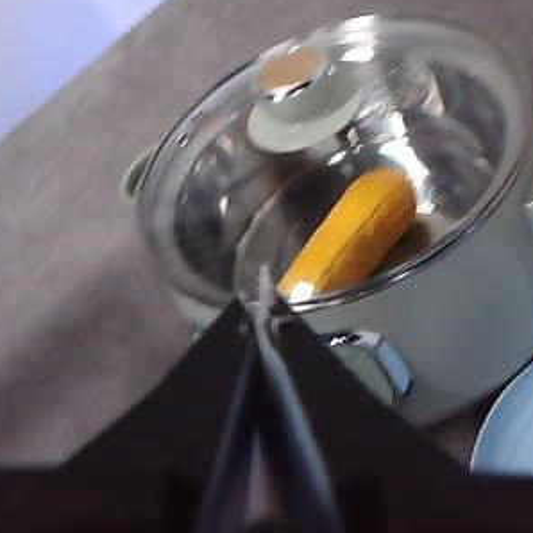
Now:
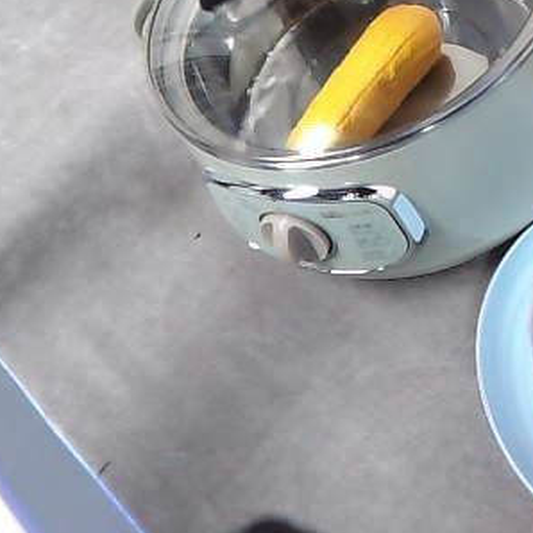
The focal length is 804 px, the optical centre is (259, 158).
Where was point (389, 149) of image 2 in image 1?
[371, 292]
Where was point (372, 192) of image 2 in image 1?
[358, 337]
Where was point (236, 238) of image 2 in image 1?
hidden
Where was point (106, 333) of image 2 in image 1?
hidden
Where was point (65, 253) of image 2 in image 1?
[43, 422]
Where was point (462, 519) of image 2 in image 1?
out of view
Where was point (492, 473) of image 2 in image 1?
out of view
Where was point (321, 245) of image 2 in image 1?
hidden
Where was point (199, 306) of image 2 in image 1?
hidden
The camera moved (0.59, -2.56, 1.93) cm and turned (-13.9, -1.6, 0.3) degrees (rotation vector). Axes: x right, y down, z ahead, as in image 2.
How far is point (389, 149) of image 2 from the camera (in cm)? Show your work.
Match in image 1: (371, 292)
Lens distortion: small
Corrected for the turn = (371, 292) rotated by (13.9, 1.6, -0.3) degrees = (393, 95)
Disparity in y = 95 - 149 = -54 px
Pixels from centre = 95 - 158 = -63 px
Depth = (focal length * move down - pixels from centre * move ahead) / disparity = (804 * (-2.56) - (-63) * 1.93) / (-54) = (-2058.24 - (-121.59)) / (-54) = -1936.65 / (-54) = 35.9 cm
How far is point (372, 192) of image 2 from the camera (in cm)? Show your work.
Match in image 1: (358, 337)
Lens distortion: small
Corrected for the turn = (358, 337) rotated by (13.9, 1.6, -0.3) degrees = (379, 139)
Disparity in y = 139 - 192 = -53 px
Pixels from centre = 139 - 158 = -19 px
Depth = (focal length * move down - pixels from centre * move ahead) / disparity = (804 * (-2.56) - (-19) * 1.93) / (-53) = (-2058.24 - (-36.67)) / (-53) = -2021.57 / (-53) = 38.1 cm
